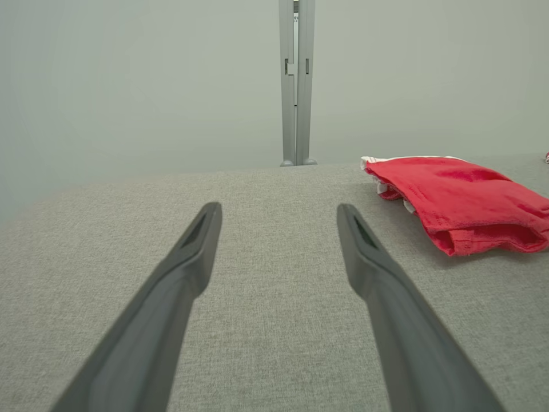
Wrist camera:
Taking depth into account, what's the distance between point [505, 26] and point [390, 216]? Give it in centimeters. approximately 71.7 centimeters
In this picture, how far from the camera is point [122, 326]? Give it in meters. approximately 0.059 meters
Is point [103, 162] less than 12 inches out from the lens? no
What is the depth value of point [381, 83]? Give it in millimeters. approximately 701 millimeters
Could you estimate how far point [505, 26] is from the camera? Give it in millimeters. approximately 650 millimeters
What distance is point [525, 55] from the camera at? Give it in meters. approximately 0.692 meters
